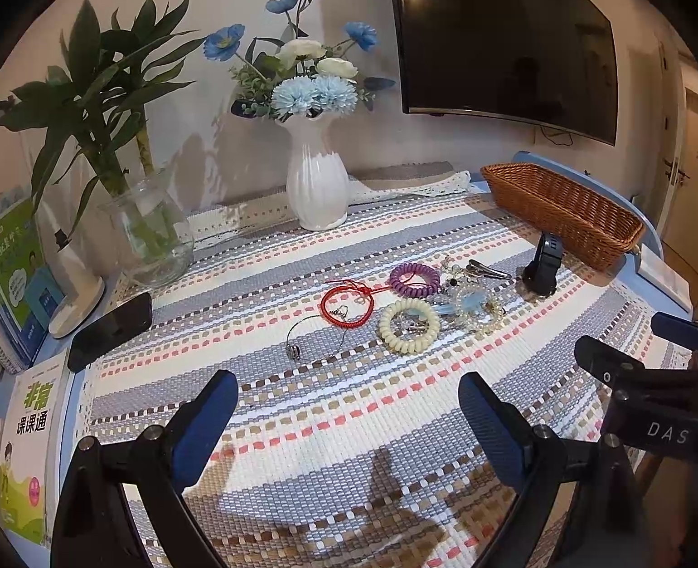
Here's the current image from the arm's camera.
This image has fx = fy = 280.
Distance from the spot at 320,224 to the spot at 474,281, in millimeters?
~226 millimeters

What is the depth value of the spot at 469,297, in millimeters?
About 250 millimeters from the camera.

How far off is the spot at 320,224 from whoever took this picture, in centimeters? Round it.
The depth is 40 centimeters.

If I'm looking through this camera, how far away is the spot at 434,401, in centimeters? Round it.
That's 19 centimeters.

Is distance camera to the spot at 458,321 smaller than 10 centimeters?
nope

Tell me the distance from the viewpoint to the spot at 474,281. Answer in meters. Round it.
I'd estimate 0.29 meters.

